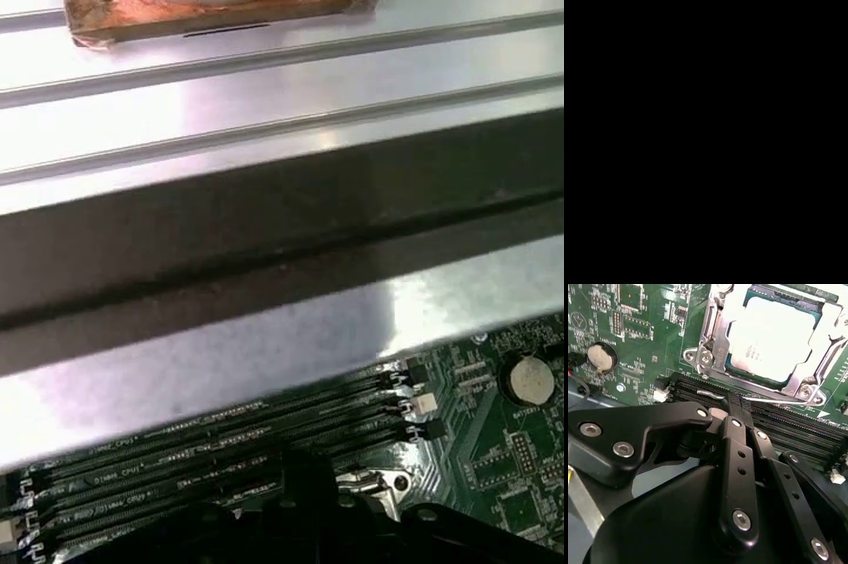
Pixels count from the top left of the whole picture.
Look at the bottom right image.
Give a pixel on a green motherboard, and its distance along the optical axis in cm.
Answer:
(641,336), 16.2 cm

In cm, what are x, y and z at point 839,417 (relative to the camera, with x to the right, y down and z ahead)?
(9.4, -0.4, 16.1)

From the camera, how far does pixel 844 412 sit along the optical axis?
0.494 feet

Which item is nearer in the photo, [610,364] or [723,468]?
[723,468]

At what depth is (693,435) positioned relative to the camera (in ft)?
0.363

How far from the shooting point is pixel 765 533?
0.234ft

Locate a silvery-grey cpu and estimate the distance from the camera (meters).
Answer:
(773,339), 0.133 meters

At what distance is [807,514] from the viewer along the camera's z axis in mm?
76

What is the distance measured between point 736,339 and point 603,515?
0.117 metres

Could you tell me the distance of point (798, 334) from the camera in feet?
0.420

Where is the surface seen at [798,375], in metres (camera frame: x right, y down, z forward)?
(0.057, -0.030, 0.142)

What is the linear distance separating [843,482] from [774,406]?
0.095 metres

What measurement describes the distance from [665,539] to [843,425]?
0.154 m

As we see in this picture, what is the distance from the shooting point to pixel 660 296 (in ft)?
0.468

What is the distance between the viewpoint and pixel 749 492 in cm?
7.4

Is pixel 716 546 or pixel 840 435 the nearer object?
pixel 716 546

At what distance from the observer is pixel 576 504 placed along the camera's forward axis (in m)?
0.071

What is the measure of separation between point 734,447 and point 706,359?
0.080 m

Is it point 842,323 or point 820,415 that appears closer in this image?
point 842,323
